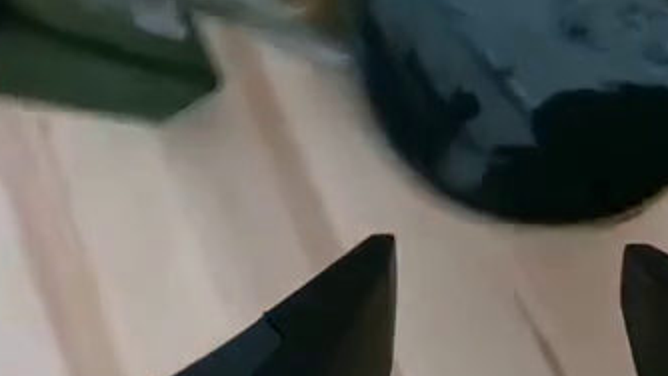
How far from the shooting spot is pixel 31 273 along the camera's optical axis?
243 mm

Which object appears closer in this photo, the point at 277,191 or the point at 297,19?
the point at 297,19

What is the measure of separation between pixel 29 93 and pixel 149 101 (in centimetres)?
3.5

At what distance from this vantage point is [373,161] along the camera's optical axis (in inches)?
7.57

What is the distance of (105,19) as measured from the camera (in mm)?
171

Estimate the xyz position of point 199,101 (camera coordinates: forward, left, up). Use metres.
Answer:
(0.217, 0.042, 0.028)

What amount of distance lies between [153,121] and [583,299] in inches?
5.48

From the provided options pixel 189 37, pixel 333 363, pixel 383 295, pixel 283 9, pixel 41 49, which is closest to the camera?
pixel 333 363

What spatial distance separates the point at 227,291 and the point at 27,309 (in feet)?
0.254

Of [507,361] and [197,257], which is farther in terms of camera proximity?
[197,257]

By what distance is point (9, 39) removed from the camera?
14.7cm

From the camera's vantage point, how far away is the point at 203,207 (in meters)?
0.216

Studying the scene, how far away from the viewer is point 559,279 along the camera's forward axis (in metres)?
0.168

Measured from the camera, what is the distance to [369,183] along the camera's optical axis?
0.632ft

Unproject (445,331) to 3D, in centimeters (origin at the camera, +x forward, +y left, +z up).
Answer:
(18.1, -3.1, -4.0)

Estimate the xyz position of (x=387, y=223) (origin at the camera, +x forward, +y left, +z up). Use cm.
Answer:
(19.0, -1.6, -1.0)

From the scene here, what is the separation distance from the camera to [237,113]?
212 mm

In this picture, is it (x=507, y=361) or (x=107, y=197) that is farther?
(x=107, y=197)

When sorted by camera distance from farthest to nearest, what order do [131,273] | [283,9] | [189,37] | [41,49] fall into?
[131,273] > [189,37] > [41,49] > [283,9]

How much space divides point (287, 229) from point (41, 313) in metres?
0.096

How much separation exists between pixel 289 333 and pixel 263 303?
134 millimetres

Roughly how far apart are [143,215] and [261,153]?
0.046m

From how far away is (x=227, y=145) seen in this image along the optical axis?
0.213 meters
